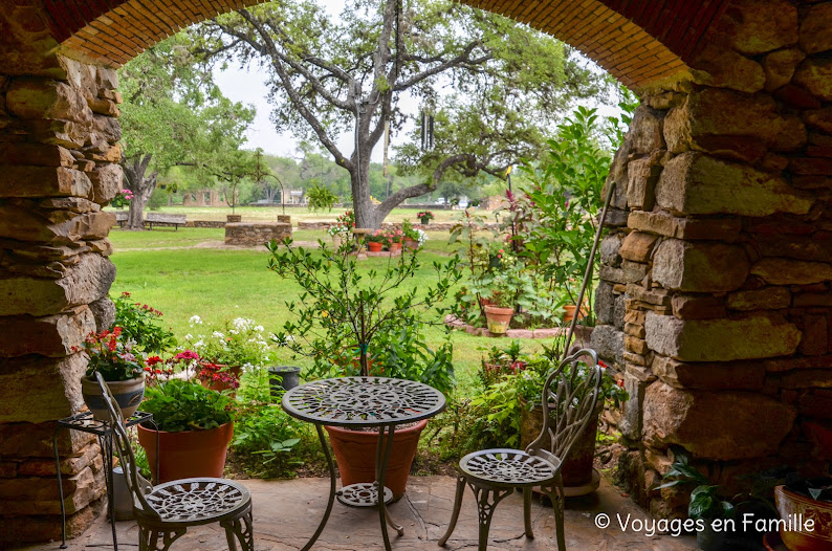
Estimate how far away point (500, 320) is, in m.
6.590
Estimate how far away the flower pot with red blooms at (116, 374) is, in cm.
257.2
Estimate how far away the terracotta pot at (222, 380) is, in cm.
393.6
